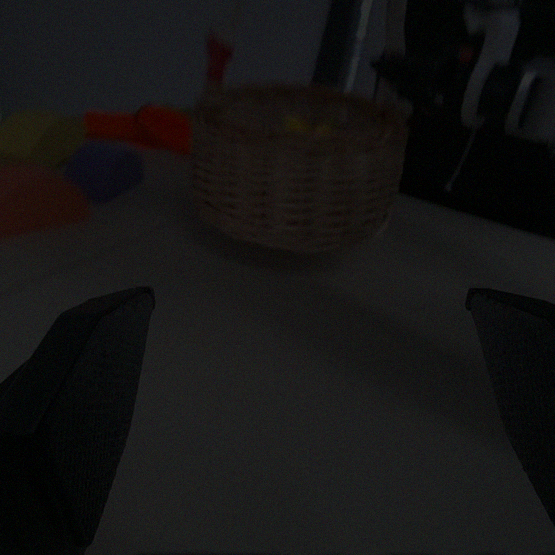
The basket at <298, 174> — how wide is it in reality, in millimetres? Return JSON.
{"result_mm": 182}
